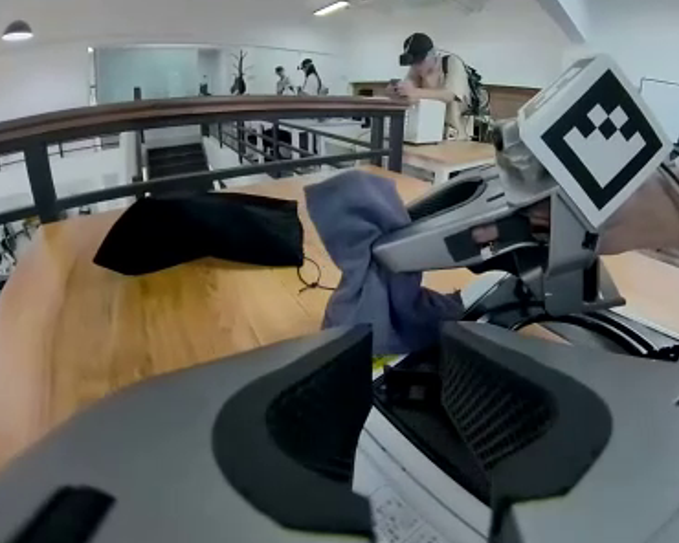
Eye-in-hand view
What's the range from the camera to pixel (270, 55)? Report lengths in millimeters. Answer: 4801
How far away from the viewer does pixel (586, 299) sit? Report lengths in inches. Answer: 6.0
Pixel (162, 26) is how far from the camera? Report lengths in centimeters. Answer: 359.2
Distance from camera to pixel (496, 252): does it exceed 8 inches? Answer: No
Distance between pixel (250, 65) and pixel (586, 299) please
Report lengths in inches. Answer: 259.1
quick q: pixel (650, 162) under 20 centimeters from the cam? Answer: Yes
